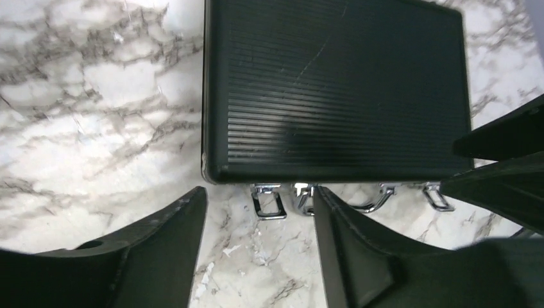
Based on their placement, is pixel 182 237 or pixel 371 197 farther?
pixel 371 197

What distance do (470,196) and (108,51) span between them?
1.015ft

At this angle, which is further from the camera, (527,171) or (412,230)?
(412,230)

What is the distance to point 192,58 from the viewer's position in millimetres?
273

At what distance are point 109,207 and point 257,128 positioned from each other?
0.477ft

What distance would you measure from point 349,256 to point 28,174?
10.20 inches

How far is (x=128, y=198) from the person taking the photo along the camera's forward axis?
244 millimetres

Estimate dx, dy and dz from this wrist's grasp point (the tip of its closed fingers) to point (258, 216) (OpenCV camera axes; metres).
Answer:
(-0.008, 0.040, 0.126)

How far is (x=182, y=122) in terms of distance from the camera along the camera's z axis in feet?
0.870

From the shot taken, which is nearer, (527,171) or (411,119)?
(527,171)

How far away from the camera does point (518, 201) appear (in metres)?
0.162

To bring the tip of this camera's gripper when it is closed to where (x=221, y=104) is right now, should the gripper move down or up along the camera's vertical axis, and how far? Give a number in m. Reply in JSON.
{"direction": "up", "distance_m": 0.060}

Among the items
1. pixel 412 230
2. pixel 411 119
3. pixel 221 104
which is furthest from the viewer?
pixel 412 230

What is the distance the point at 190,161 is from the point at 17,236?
14.2cm

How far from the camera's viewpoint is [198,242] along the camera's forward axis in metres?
0.130

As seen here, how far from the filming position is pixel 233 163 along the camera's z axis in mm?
215

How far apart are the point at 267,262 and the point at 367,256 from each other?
0.763 feet

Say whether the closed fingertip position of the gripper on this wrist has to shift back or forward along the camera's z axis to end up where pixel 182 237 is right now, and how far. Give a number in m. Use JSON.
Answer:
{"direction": "back", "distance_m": 0.043}

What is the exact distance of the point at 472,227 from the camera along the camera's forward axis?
39.2cm

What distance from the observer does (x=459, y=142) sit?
206mm

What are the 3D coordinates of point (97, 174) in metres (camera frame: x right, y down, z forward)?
(-0.152, 0.015, 0.237)

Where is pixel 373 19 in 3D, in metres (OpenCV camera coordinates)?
(0.100, -0.138, 0.277)

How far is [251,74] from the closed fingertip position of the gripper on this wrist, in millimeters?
118

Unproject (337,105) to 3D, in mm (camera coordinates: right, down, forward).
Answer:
(58, -47, 254)

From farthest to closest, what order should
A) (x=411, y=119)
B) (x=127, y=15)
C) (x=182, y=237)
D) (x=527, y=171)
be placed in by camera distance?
(x=411, y=119)
(x=127, y=15)
(x=527, y=171)
(x=182, y=237)

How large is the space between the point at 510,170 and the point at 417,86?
0.533 ft

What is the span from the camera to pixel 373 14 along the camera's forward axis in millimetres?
277
